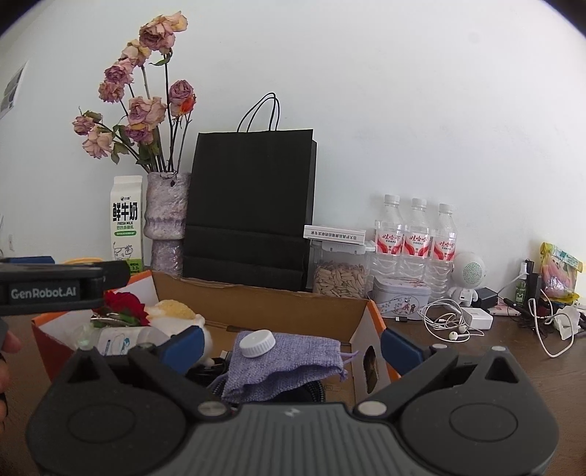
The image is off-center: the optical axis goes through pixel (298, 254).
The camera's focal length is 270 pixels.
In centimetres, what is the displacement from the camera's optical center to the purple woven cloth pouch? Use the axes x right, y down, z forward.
0.3, 6.4, 17.3
